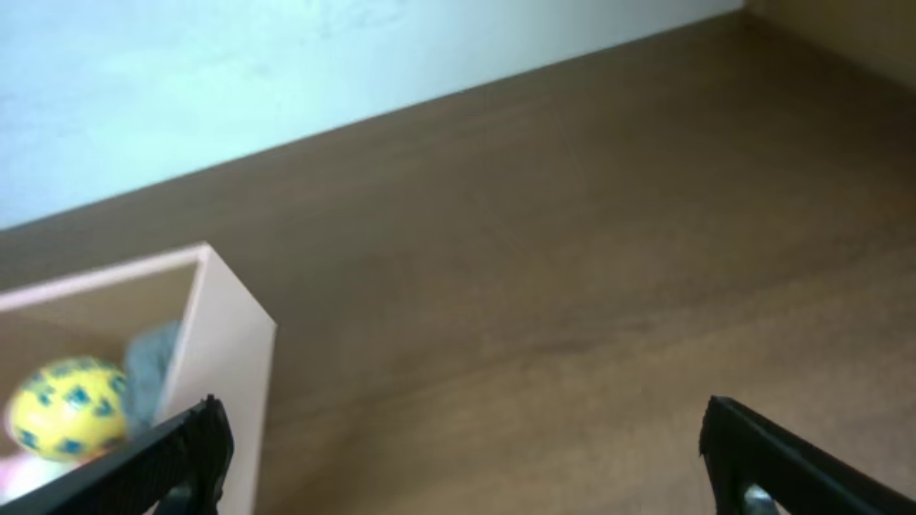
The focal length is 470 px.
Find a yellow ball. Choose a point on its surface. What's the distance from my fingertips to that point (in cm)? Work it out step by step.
Where the fingertips would meet: pixel (452, 426), depth: about 9.5 cm
Yellow ball: pixel (65, 412), depth: about 29.0 cm
Forward = object depth - fingertip depth = 29.0 - 9.5 = 19.5 cm
Right of the fingertips: about -24.5 cm
Down from the fingertips: about 6.4 cm
Distance = sqrt(forward^2 + right^2 + down^2) = sqrt(19.5^2 + (-24.5)^2 + 6.4^2) = 32.0 cm
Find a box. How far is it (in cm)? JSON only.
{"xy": [75, 315], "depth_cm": 36.3}
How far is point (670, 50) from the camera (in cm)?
61.1
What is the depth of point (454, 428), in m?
0.321
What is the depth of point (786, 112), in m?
0.485
